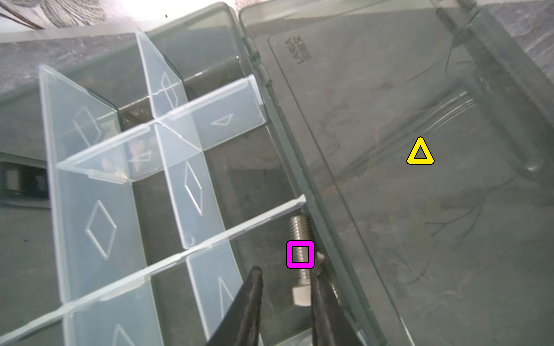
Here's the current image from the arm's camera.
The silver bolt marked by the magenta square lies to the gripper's right.
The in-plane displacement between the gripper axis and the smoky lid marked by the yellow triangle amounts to 11.1 cm to the right and 2.7 cm up.
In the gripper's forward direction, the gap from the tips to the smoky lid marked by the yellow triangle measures 8.2 cm.
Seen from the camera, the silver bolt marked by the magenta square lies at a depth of 12.7 cm.
